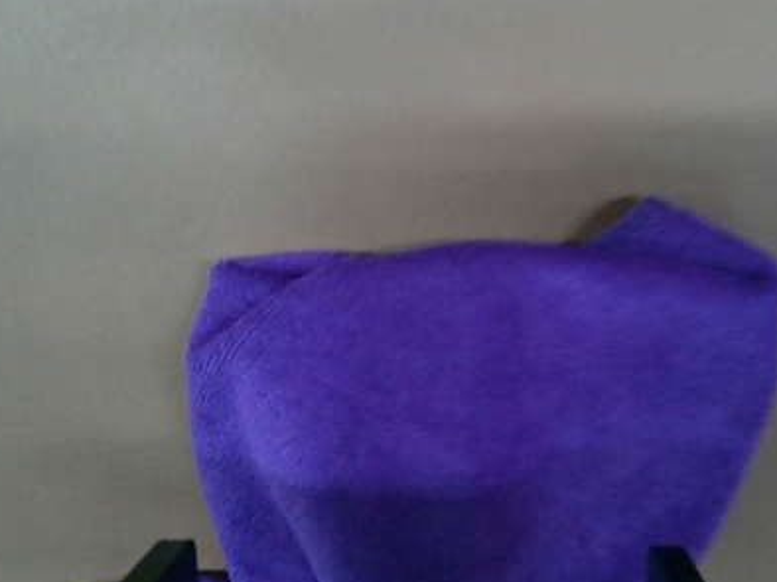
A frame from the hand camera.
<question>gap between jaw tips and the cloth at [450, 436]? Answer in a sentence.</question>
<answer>The Euclidean distance from the gripper fingertips to the cloth is 3cm.</answer>
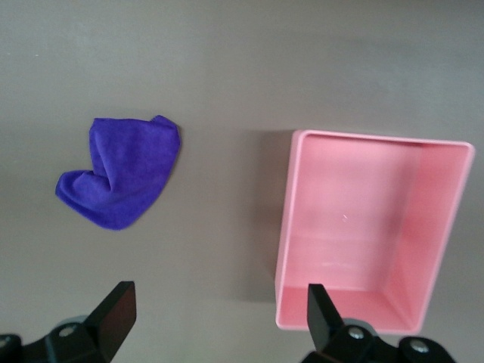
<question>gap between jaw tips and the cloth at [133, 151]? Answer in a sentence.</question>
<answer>The Euclidean distance from the gripper fingertips to the cloth is 36cm.</answer>
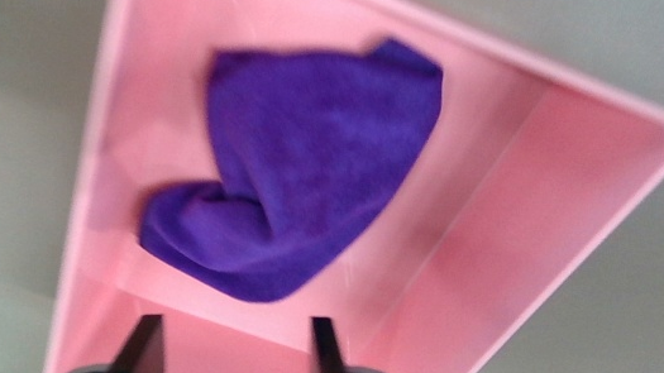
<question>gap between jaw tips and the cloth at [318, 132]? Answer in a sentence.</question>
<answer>The Euclidean distance from the gripper fingertips to the cloth is 16cm.</answer>
